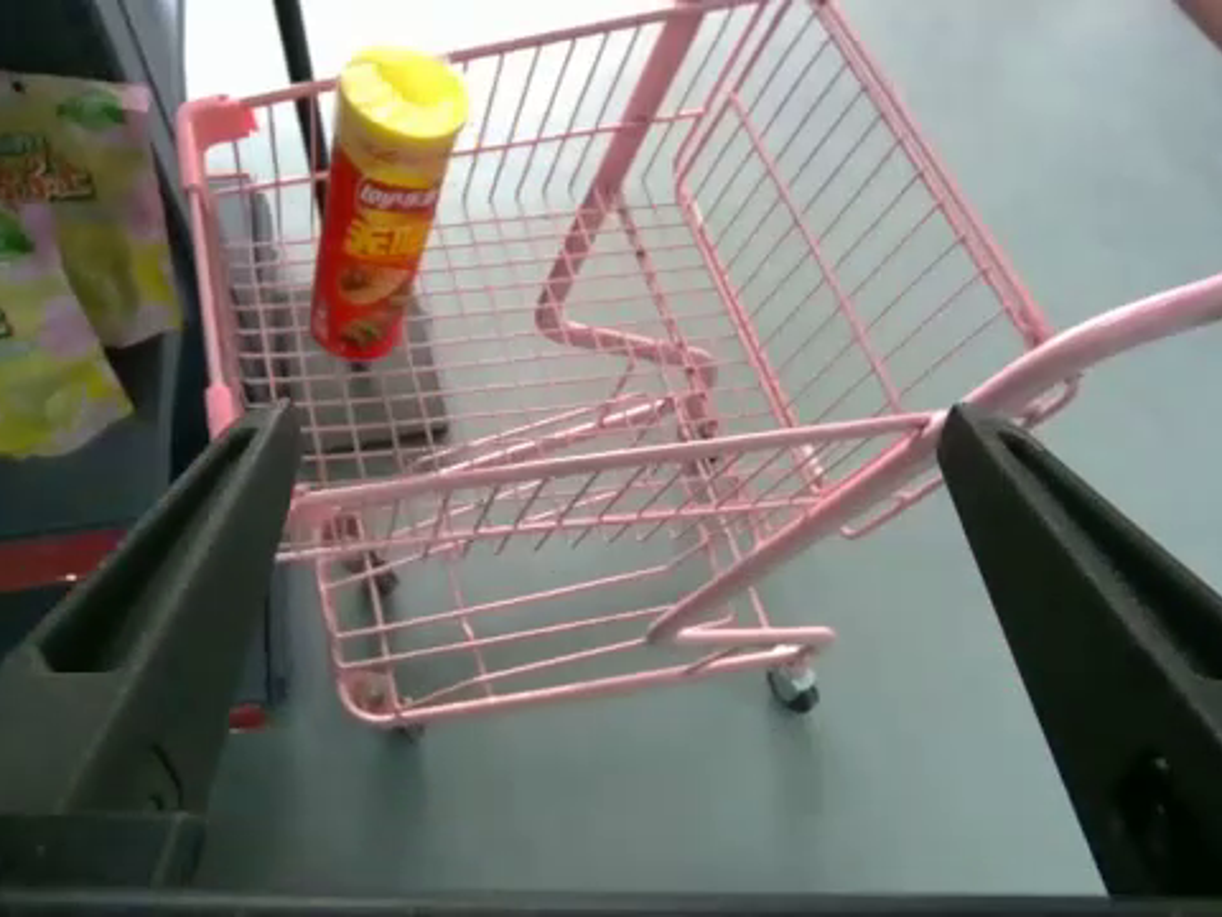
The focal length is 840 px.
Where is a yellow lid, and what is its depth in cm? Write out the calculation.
Location: (398, 85)
Edges: (340, 82), (464, 107)
Size in pixels = √((464 − 340)² + (107 − 82)²) = 126 px
True size ≈ 6.5 cm
Distance from the camera = focal length × true size ÷ size in pixels = 840 × 6.5 ÷ 126 = 43.3 cm
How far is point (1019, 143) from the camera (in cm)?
176.3
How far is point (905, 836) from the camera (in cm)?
109.0
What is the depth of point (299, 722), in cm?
106.2
